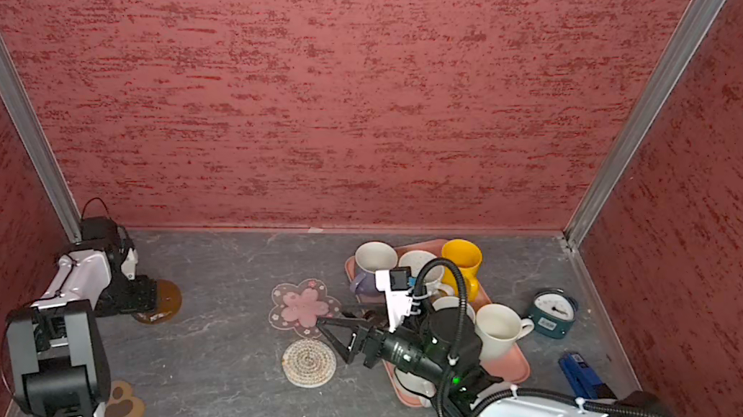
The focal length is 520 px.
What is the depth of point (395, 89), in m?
0.977
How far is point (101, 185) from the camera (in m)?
1.178
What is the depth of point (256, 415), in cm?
95.1
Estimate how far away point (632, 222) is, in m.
1.070
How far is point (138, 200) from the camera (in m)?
1.217
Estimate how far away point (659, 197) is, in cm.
98.9
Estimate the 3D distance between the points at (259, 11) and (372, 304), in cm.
52.0
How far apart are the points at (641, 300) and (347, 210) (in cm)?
63.3
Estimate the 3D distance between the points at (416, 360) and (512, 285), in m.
0.503
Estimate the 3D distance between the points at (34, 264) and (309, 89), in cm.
67.6
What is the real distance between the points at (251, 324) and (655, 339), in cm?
78.6
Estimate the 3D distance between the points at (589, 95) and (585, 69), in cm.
6.6
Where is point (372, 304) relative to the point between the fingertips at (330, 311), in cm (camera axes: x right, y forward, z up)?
6.8, 1.5, 1.1
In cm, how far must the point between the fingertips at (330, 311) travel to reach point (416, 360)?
15.3
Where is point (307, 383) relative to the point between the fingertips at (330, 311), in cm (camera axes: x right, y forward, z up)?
-3.6, 16.5, -14.6
